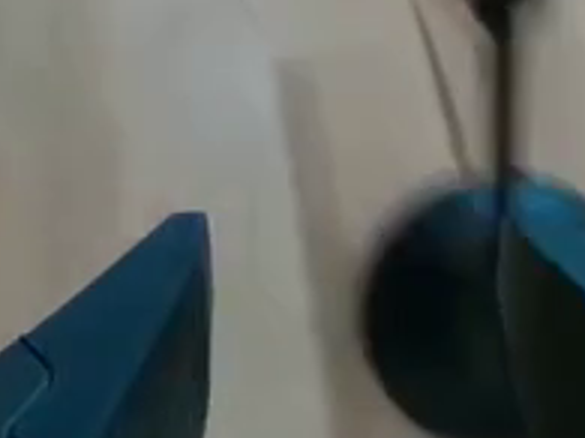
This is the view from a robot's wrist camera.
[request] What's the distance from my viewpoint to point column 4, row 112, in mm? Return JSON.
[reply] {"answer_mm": 298}
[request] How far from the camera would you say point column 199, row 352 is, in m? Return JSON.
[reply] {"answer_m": 0.095}
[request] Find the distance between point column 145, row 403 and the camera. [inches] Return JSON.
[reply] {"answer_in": 2.8}
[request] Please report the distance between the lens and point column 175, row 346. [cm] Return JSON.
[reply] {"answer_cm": 8.2}
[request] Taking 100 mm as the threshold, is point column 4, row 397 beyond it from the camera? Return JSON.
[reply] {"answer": false}
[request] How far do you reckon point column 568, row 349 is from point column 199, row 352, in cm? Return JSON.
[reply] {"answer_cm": 3.4}
